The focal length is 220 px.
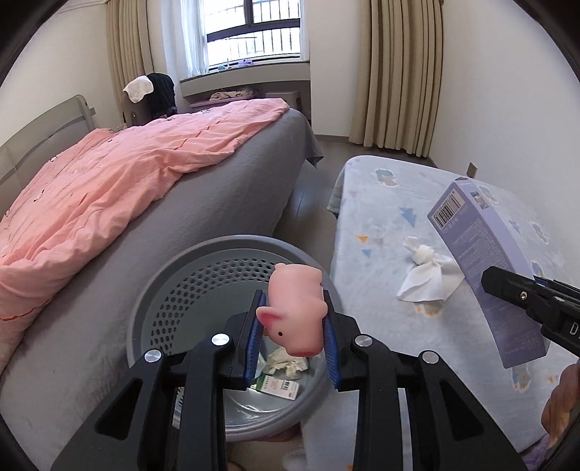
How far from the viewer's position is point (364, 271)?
0.935ft

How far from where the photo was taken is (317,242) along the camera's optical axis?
98.1cm

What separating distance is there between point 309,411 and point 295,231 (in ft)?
2.96

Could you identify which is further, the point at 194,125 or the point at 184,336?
the point at 194,125

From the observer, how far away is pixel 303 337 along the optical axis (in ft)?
0.30

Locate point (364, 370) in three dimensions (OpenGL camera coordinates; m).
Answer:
(0.025, -0.042, -0.066)

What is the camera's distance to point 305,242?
38.62 inches

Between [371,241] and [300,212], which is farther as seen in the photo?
[300,212]

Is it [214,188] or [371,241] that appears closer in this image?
[371,241]

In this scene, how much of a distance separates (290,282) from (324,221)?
3.282 feet

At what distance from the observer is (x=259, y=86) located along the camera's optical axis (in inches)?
69.29

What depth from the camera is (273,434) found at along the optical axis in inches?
5.81

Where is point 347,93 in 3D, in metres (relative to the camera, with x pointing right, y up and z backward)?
(0.461, 1.269, -1.479)

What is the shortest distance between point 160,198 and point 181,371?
1.338 ft

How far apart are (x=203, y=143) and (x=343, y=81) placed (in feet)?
5.08

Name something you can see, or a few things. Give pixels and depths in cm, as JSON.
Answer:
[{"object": "open grey perforated basket", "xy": [174, 290], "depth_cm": 29.9}, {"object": "tabletop", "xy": [381, 225], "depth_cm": 35.0}, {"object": "bed", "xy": [144, 188], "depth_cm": 33.7}, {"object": "pink rubber pig", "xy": [295, 308], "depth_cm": 9.4}]

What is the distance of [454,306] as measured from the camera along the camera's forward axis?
9.18 inches

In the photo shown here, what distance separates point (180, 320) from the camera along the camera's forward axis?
1.034 feet
